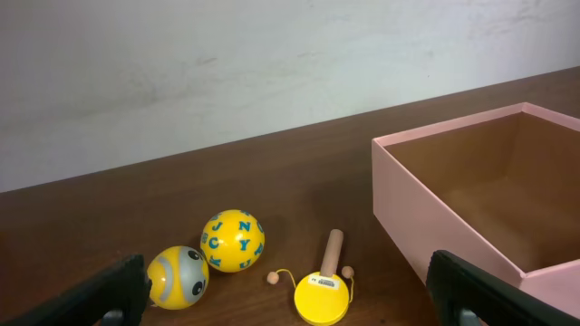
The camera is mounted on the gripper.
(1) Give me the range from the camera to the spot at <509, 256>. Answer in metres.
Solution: 0.278 m.
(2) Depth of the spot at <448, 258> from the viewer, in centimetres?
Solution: 8.6 cm.
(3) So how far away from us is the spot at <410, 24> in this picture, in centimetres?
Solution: 57.2 cm.
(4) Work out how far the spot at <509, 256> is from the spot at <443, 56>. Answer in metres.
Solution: 0.474 m.
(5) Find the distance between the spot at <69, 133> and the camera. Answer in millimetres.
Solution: 548 mm.
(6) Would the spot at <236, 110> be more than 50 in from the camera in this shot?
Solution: No.
